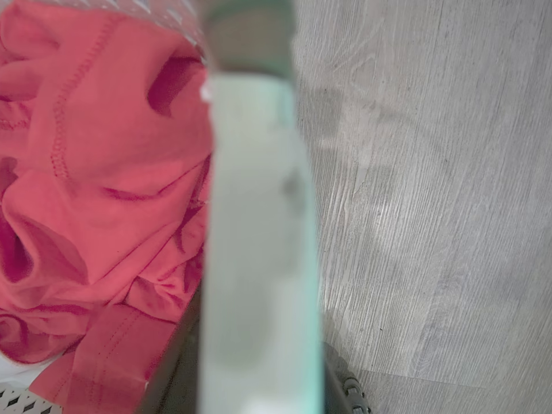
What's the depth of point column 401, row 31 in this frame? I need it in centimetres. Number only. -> 34.0
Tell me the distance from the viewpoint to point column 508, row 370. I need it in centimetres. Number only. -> 43.1
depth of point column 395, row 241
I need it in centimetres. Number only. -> 39.1
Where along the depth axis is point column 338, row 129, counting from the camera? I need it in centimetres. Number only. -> 36.2
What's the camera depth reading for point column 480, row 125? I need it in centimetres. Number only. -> 36.1
